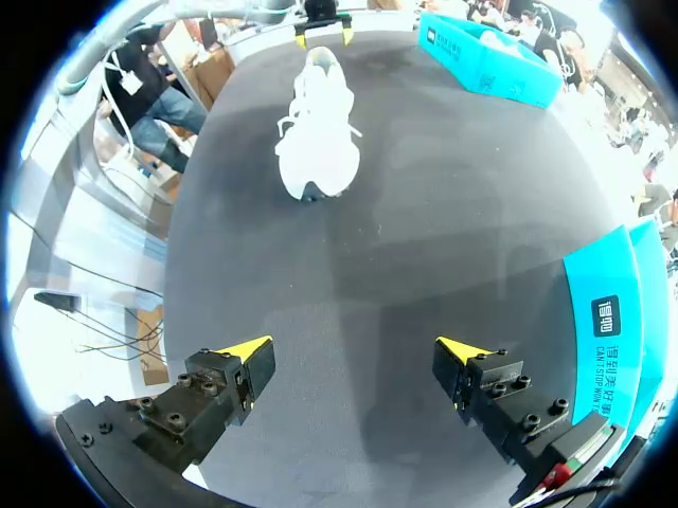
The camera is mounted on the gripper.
the spot at (397, 252) depth from viewpoint: 26.0 cm
the spot at (362, 259) depth from viewpoint: 26.0 cm
the spot at (272, 430) depth from viewpoint: 20.7 cm
the spot at (233, 268) depth from viewpoint: 27.0 cm
the spot at (410, 168) depth from viewpoint: 29.3 cm
the spot at (350, 195) depth from viewpoint: 28.6 cm
